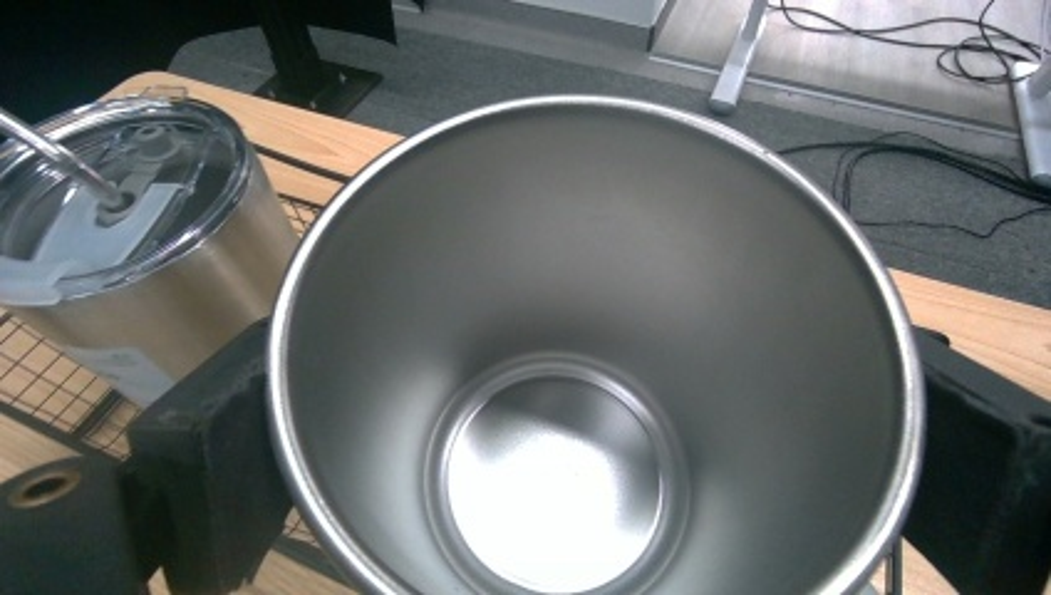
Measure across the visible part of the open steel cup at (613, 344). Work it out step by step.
True span: about 7.8 cm
Endpoints: (268, 344), (913, 344)
Span in the image = 913 - 268 = 645 px
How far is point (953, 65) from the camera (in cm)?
161.9
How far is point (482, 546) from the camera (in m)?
0.098
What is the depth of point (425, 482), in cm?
9.7
